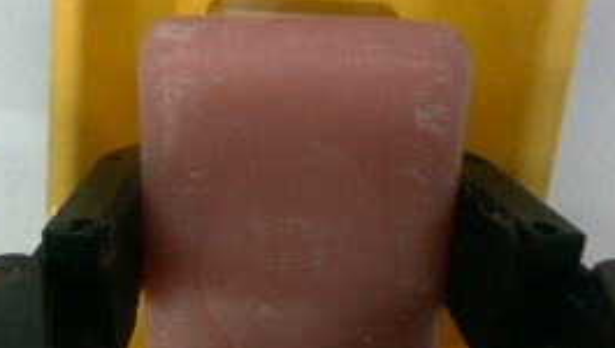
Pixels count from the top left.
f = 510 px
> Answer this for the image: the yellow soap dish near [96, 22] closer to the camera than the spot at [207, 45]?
No.
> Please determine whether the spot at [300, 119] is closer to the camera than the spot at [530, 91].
Yes.
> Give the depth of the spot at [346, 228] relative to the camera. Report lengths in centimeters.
Around 7.2 cm.
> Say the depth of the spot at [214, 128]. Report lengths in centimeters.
Around 6.7 cm.
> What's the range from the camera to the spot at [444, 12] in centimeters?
Around 11.2 cm.
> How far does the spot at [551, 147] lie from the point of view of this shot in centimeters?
Around 9.9 cm.
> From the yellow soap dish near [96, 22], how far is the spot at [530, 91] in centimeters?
Around 8.2 cm.
